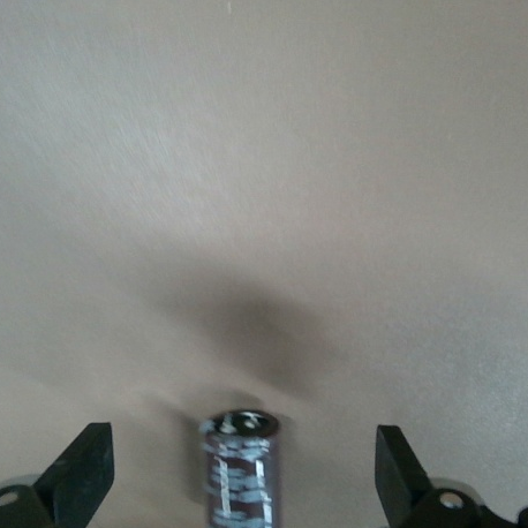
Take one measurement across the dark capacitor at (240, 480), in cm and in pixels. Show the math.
Real span: about 2.7 cm
Edges: (208, 480), (278, 480)
Span in pixels = 278 - 208 = 70 px
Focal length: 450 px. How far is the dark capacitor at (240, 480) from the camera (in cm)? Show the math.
Depth = focal length * real span / span in pixels = 450 * 2.7 / 70 = 17.4 cm
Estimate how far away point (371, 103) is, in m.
0.17
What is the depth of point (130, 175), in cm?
17.6
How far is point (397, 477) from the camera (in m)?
0.12
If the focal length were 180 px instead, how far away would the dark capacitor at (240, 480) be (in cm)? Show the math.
Depth = focal length * real span / span in pixels = 180 * 2.7 / 70 = 6.9 cm
